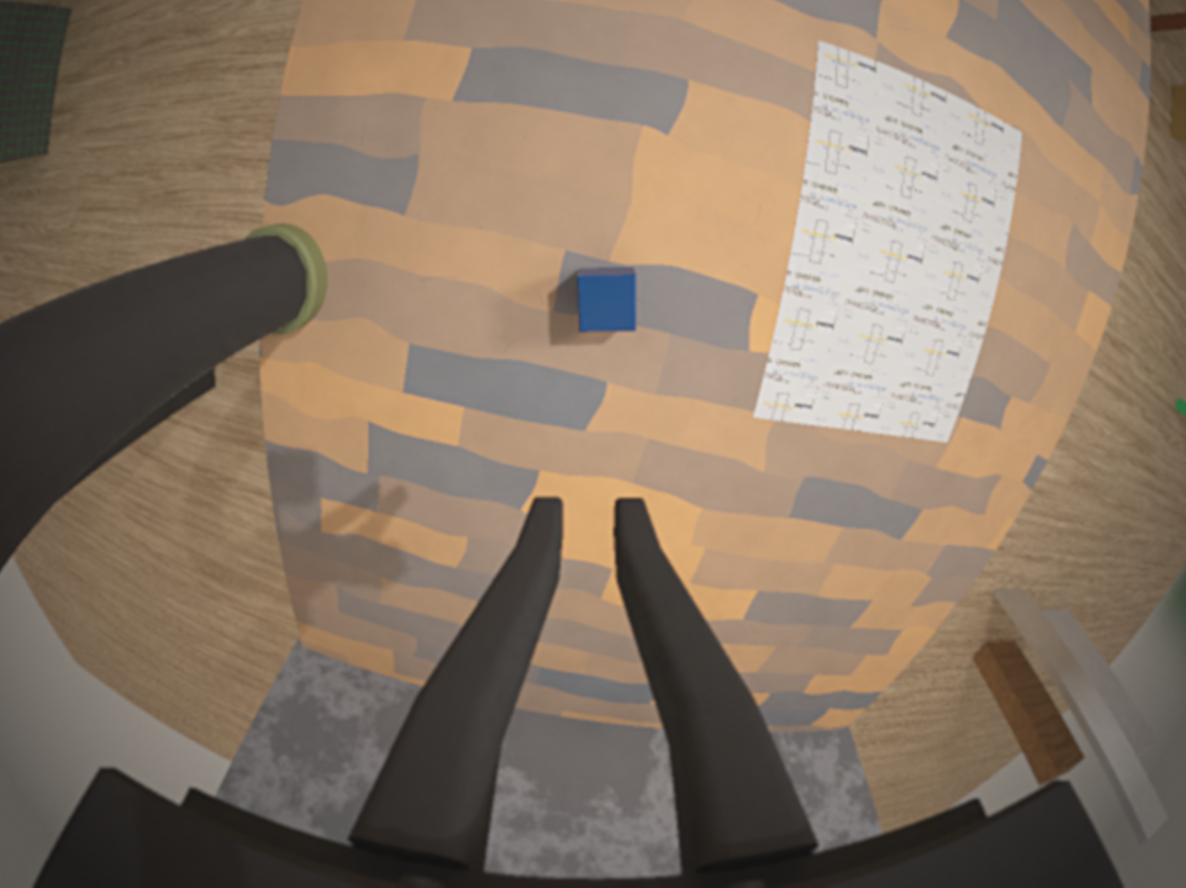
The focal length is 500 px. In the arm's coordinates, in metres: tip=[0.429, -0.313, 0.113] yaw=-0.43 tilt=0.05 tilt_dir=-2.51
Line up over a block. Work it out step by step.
Block: pixel (608, 299)
Where the gripper would land: (598, 318)
Gap right in the image ≈ 0.006 m
Gap up in the image ≈ 0.011 m
Image right, in the arm's axes = (cos(yaw), sin(yaw)) = (cos(-0.43), sin(-0.43)) = (0.909, -0.417)
Image up, in the arm's axes = (-sin(yaw), cos(yaw)) = (0.417, 0.909)
Move = gap right × image right + gap up × image up = 0.006 × (0.909, -0.417) + 0.011 × (0.417, 0.909) = (0.010, 0.007) m
Goal = tip + move = (0.429, -0.313) + (0.010, 0.007) = (0.439, -0.306) m
Length of the move = √(0.010² + 0.007²) = 0.012 m
Already lined up (within 0.02 m)? 0.012 < 0.02, so yes
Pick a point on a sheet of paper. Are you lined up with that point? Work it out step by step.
Sheet of paper: pixel (889, 253)
Where the gripper would land: (598, 318)
Gap right in the image ≈ 0.223 m
Gap up in the image ≈ 0.054 m
Image right, in the arm's axes = (cos(yaw), sin(yaw)) = (cos(-0.43), sin(-0.43)) = (0.909, -0.417)
Image up, in the arm's axes = (-sin(yaw), cos(yaw)) = (0.417, 0.909)
Move = gap right × image right + gap up × image up = 0.223 × (0.909, -0.417) + 0.054 × (0.417, 0.909) = (0.225, -0.044) m
Goal = tip + move = (0.429, -0.313) + (0.225, -0.044) = (0.654, -0.357) m
Length of the move = √(0.225² + (-0.044)²) = 0.229 m
Lined up (within 0.02 m)? 0.229 ≥ 0.02, so no
